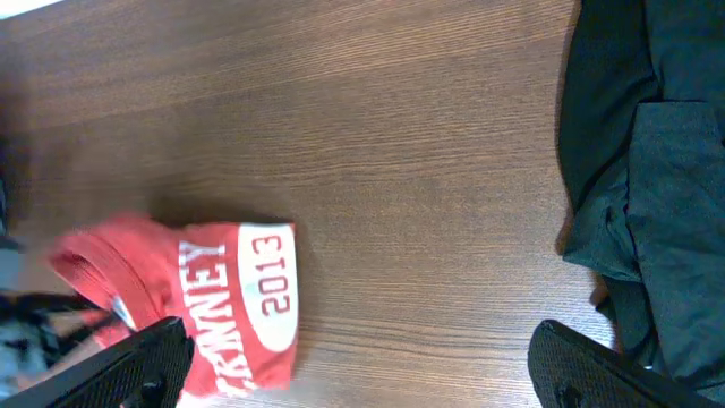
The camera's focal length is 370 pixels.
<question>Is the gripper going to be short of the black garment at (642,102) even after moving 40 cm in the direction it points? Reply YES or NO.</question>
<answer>NO</answer>
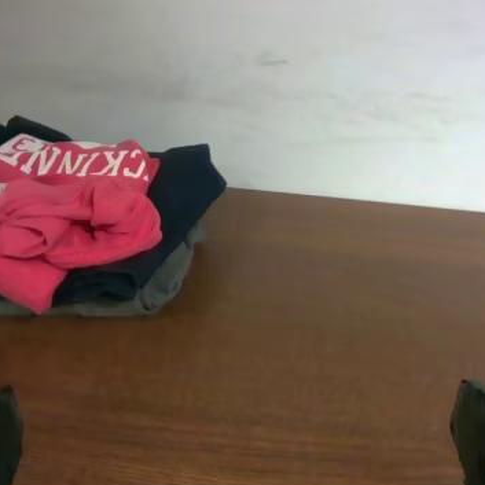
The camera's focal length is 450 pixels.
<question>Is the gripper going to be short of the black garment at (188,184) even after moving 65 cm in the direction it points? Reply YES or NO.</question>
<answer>NO</answer>
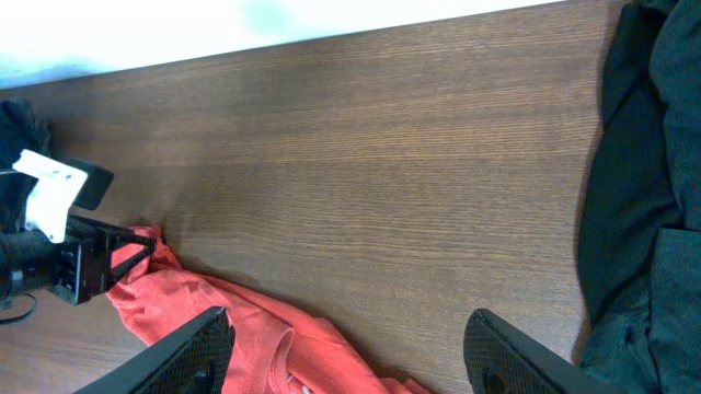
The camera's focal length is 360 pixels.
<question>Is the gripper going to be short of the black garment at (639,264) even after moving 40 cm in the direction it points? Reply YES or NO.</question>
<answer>NO</answer>
